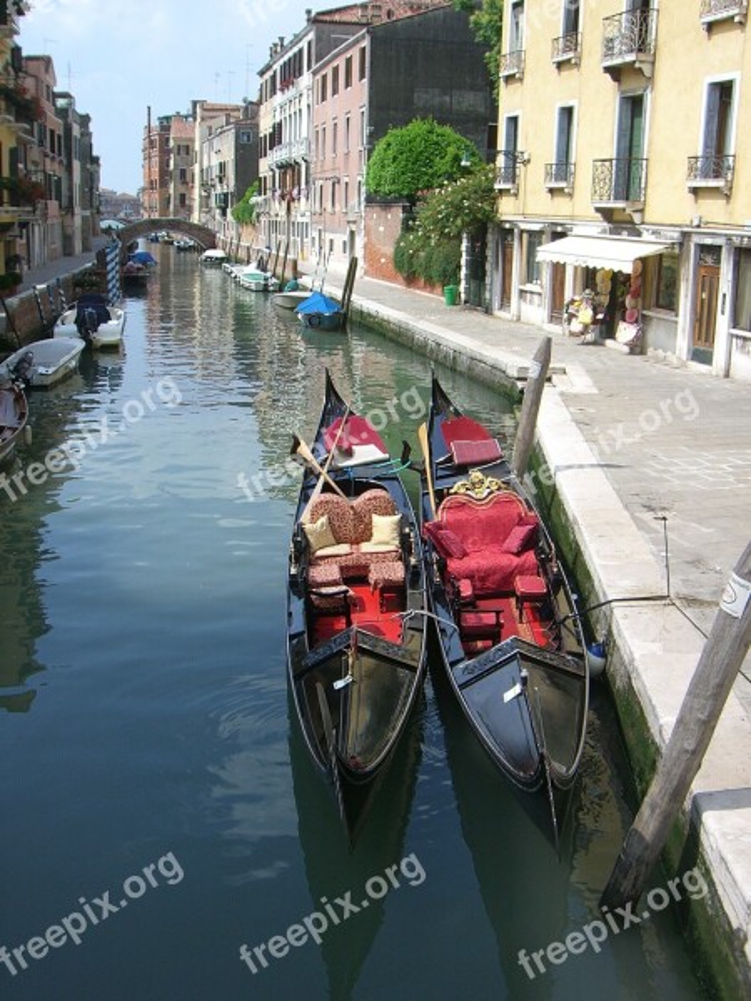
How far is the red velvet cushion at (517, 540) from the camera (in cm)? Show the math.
Edge pixels: (504, 541), (534, 541)
Physical size ≈ 18.0 cm
Size in pixels = 534 − 504 = 30 px
Focal length ≈ 1130 px
Distance from the camera = focal length × physical size ÷ size in pixels = 1130 × 18.0 ÷ 30 = 678.0 cm
